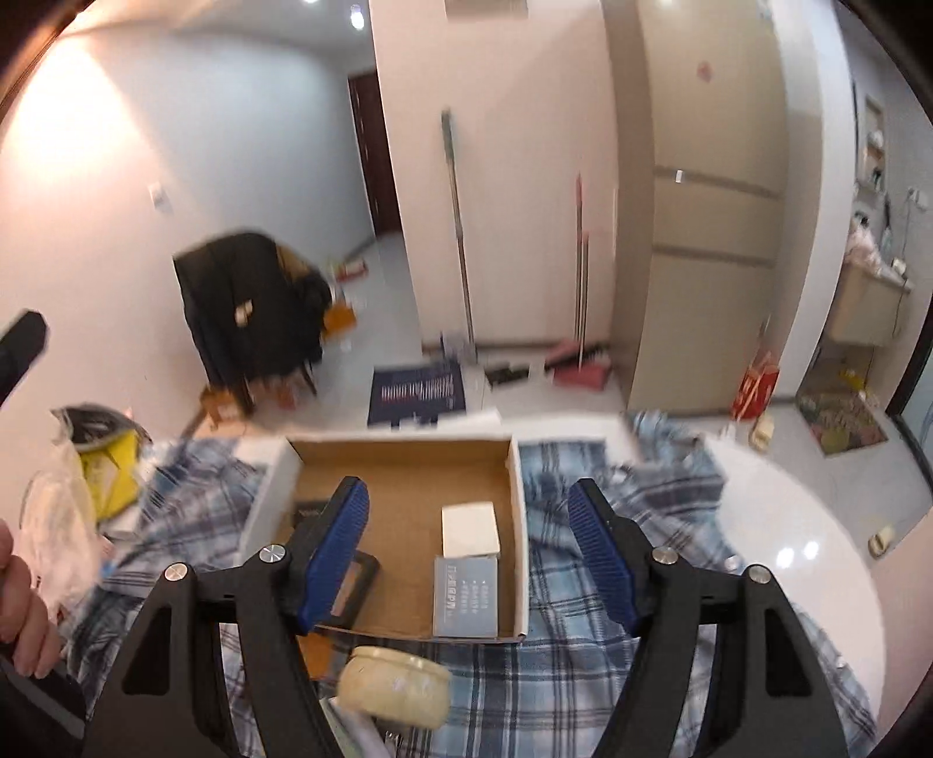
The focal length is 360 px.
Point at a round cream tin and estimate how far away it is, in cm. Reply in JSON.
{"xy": [394, 685], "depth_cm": 15.0}
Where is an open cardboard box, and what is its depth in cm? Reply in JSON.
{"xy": [516, 502], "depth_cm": 28.4}
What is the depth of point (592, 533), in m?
0.093
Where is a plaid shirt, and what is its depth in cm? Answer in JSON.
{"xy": [583, 671], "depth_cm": 18.8}
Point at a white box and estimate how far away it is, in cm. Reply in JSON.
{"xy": [471, 528], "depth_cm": 27.9}
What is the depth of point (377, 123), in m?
3.125
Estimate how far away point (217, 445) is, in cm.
42.0
